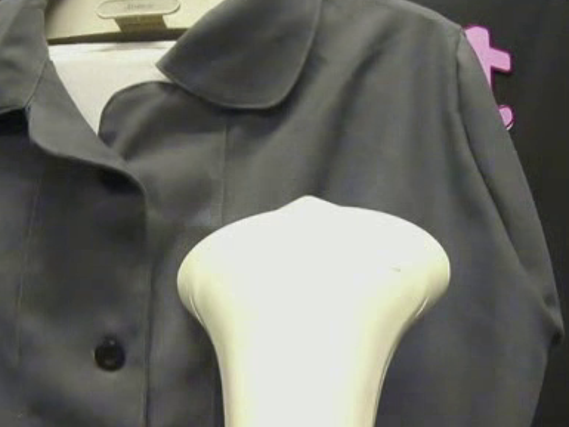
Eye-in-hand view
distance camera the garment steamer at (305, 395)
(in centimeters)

The camera is separated from the garment steamer at (305, 395) by 11.7 cm.

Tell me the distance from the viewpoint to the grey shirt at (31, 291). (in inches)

From the lens, the grey shirt at (31, 291) is about 8.6 in away.

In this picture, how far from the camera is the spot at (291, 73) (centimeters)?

The spot at (291, 73) is at a depth of 25.4 cm.

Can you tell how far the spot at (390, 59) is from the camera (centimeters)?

In this image, the depth of the spot at (390, 59) is roughly 26.8 cm.

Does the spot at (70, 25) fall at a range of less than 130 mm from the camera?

No

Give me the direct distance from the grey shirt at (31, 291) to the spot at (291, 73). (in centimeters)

distance from the grey shirt at (31, 291) to the spot at (291, 73) is roughly 18.8 cm

